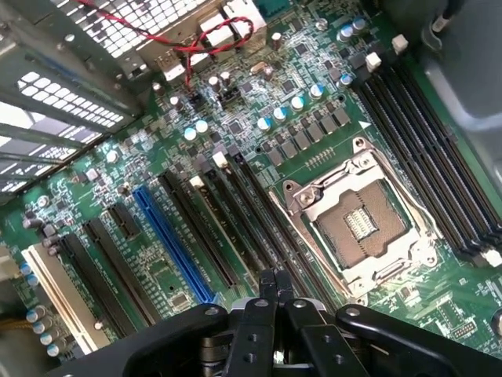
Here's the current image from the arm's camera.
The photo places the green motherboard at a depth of 0.202 metres.
